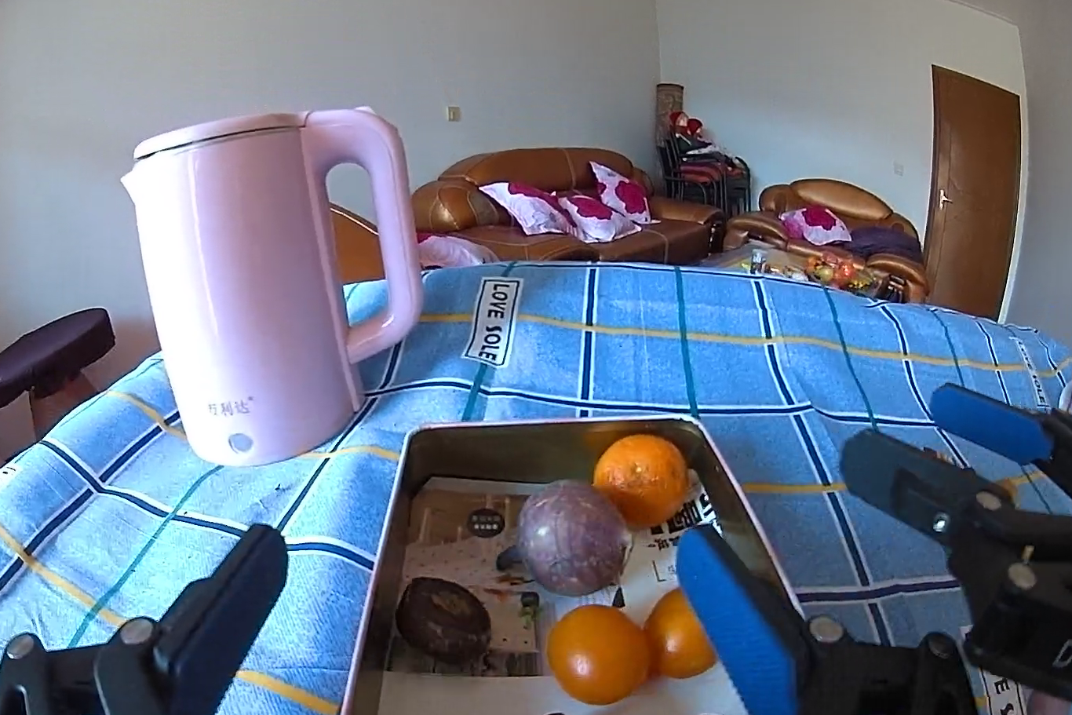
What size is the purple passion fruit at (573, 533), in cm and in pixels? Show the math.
Physical size ≈ 4.6 cm
Edges: (558, 596), (586, 483)
Size in pixels = √((586 − 558)² + (596 − 483)²) = 116 px
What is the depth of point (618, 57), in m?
3.105
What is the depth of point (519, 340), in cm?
36.8
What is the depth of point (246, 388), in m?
0.267
